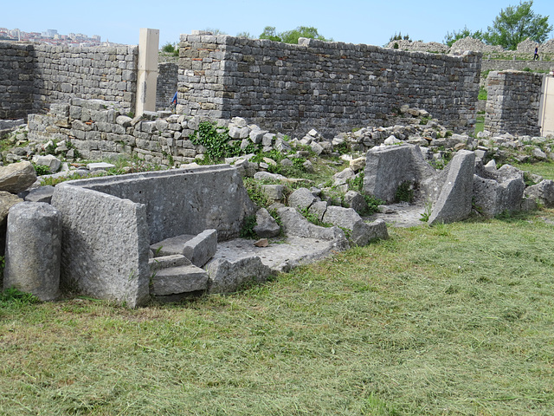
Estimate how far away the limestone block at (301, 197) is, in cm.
764.8
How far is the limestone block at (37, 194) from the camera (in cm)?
532.2
